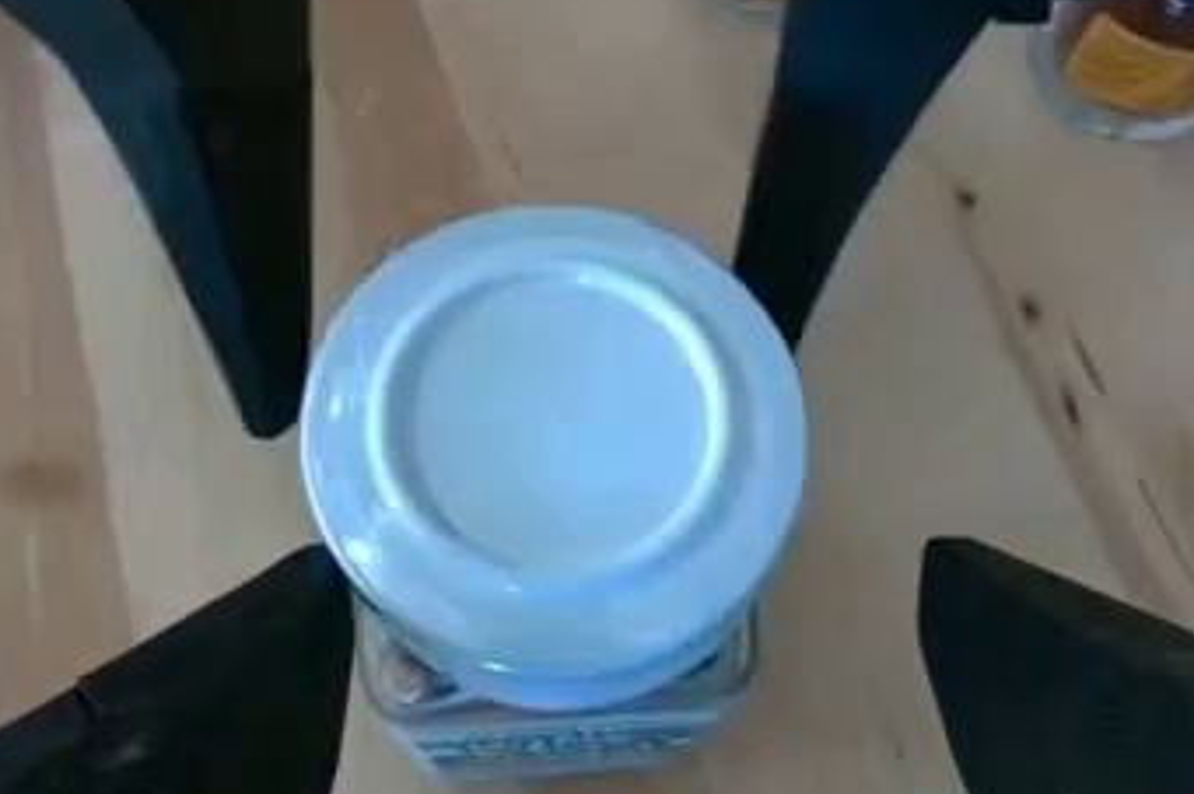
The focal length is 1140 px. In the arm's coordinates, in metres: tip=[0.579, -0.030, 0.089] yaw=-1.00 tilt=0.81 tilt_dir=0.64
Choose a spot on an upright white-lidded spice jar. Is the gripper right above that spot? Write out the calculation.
Upright white-lidded spice jar: pixel (558, 466)
Going straight down, the gripper lands at: (634, 588)
Gap right in the picture ≈ -0.006 m
Gap up in the picture ≈ 0.006 m
Picture right, in the arm's axes = (cos(yaw), sin(yaw)) = (cos(-1.00), sin(-1.00)) = (0.540, -0.841)
Picture up, in the arm's axes = (-sin(yaw), cos(yaw)) = (0.841, 0.540)
Move = gap right · picture right + gap up · picture up = -0.006 · (0.540, -0.841) + 0.006 · (0.841, 0.540) = (0.002, 0.008) m
Target = tip + move = (0.579, -0.030) + (0.002, 0.008) = (0.581, -0.022) m
Length of the move = √(0.002² + 0.008²) = 0.008 m
Lined up (within 0.02 m)? 0.008 < 0.02, so yes
